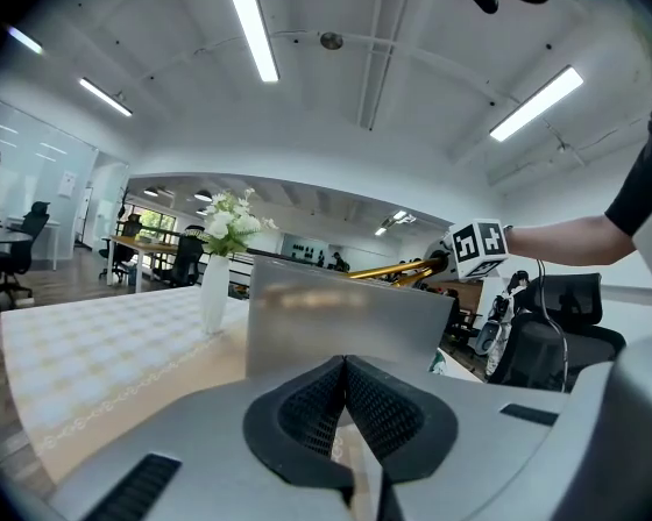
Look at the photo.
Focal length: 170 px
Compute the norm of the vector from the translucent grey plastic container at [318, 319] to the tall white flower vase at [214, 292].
Measured point to point, the translucent grey plastic container at [318, 319] and the tall white flower vase at [214, 292] are 1.2 ft apart.
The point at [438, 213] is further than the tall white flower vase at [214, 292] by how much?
The additional distance from the camera to the point at [438, 213], beyond the tall white flower vase at [214, 292], is 8.1 ft.
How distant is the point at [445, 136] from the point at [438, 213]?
Measured point to point, the point at [438, 213] and the point at [445, 136] are 5.0 ft apart.
